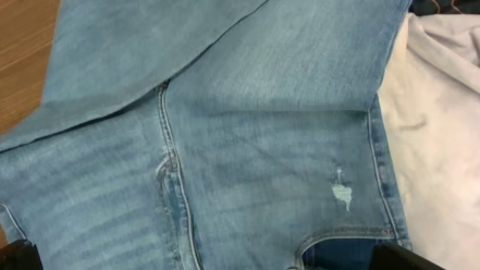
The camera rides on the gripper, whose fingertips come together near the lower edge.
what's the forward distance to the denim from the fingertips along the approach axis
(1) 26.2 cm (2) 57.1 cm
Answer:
(1)
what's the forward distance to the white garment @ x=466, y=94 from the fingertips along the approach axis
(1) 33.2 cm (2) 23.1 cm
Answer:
(2)
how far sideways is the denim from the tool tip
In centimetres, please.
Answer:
Left 1.6 cm.
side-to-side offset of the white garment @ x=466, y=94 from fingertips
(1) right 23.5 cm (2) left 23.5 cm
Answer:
(1)
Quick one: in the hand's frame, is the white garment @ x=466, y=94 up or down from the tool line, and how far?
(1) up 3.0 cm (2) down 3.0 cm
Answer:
(2)
